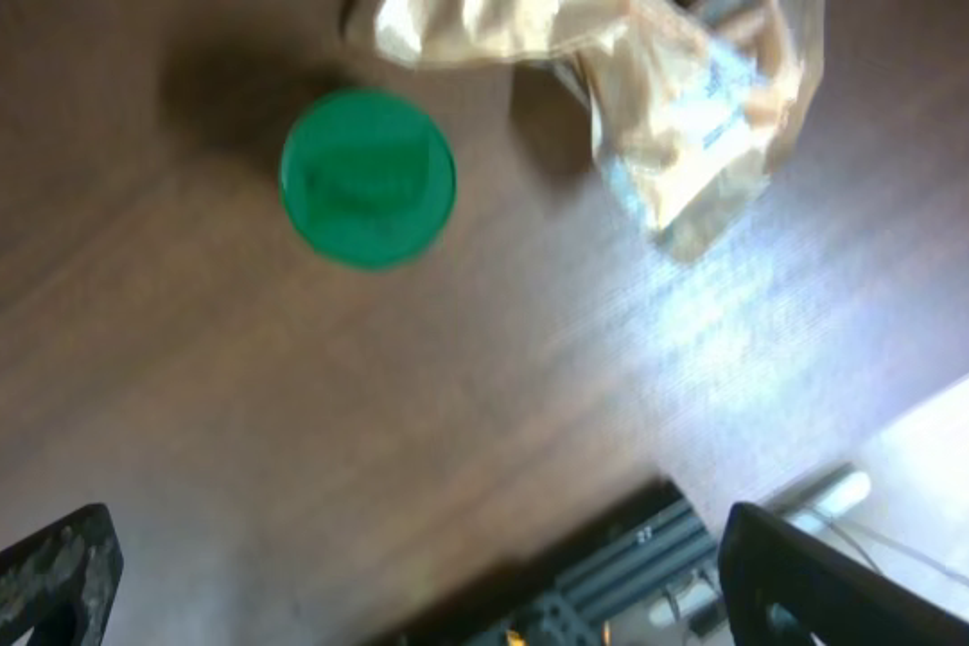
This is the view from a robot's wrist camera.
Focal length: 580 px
Q: lateral offset of the crinkled beige bag near (693, 78) from the end effector's fingertips.
(A) left 110 mm (B) right 110 mm
=> B
In the end effector's frame, what's the up/down move from the current aim to the crinkled beige bag near (693, 78)?
(A) down 64 mm (B) up 64 mm
=> B
how far till the fingertips are even with the crinkled beige bag near (693, 78)
(A) 187 mm (B) 338 mm (C) 612 mm (D) 1108 mm
=> A
